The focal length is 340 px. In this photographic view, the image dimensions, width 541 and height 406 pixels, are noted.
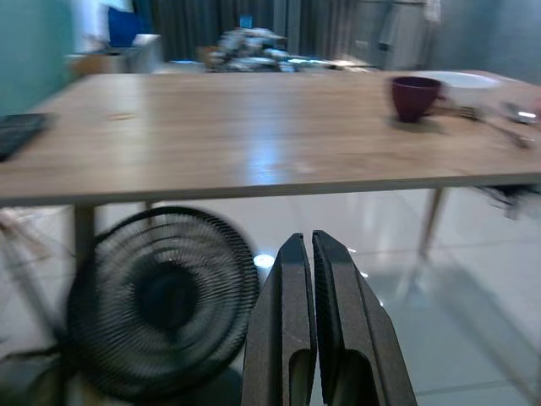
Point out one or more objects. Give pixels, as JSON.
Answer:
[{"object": "white plate", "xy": [461, 80]}, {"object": "dark red cup", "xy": [413, 96]}, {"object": "long light-wood table", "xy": [254, 127]}]

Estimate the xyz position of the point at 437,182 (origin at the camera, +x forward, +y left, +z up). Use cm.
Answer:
(40.4, -19.8, 2.1)

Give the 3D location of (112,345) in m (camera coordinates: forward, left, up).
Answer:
(0.495, 0.234, -0.213)

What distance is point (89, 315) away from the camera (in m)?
0.482

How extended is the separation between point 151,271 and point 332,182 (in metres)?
0.310

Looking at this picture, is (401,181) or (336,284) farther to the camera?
(401,181)

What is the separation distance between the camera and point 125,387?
0.502 m

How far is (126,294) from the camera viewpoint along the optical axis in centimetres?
50.4

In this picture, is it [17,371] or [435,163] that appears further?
[17,371]

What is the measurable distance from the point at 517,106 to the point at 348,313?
775 millimetres

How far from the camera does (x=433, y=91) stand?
1.777 ft

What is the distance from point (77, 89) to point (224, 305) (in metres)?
0.607

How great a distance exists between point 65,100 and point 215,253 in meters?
0.475

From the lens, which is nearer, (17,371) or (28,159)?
(28,159)

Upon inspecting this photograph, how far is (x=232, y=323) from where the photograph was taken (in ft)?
1.894

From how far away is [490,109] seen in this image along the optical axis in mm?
633

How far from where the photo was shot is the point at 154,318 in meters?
0.520

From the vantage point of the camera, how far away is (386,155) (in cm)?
45.7
